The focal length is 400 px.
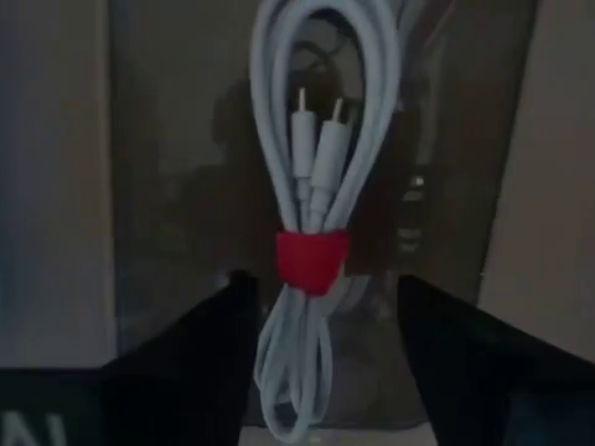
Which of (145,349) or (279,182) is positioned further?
(279,182)

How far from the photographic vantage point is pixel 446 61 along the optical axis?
125 mm

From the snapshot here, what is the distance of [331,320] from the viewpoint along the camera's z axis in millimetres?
141

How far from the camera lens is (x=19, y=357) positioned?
0.14 m

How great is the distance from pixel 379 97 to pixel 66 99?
0.304ft

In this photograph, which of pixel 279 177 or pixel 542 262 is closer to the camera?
pixel 279 177

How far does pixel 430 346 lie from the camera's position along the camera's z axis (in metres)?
0.09

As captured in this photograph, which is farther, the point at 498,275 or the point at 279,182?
the point at 498,275

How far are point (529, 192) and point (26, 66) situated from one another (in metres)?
0.17

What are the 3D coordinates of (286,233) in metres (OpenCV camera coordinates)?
(-0.003, 0.003, 0.116)

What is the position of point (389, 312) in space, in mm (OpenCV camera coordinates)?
(33, 32, 142)

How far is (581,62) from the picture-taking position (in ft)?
0.42

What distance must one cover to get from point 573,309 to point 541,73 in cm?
8.8

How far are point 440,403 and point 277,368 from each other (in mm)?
56

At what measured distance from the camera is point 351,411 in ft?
0.50

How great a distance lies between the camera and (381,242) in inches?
5.38

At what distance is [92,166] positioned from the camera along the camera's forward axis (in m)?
0.12
